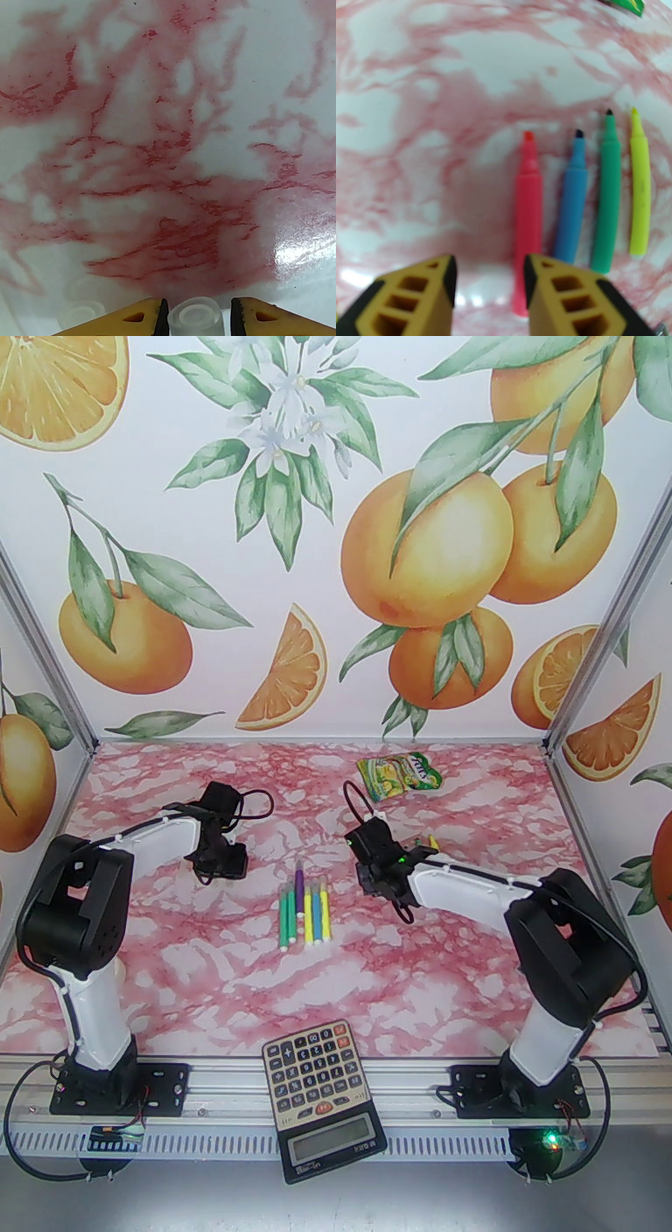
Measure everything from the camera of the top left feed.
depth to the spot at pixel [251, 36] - 7 cm
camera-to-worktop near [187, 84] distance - 8 cm
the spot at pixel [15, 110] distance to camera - 8 cm
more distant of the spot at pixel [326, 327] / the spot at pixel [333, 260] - the spot at pixel [333, 260]
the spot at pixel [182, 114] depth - 8 cm
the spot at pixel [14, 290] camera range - 10 cm
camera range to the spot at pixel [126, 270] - 9 cm
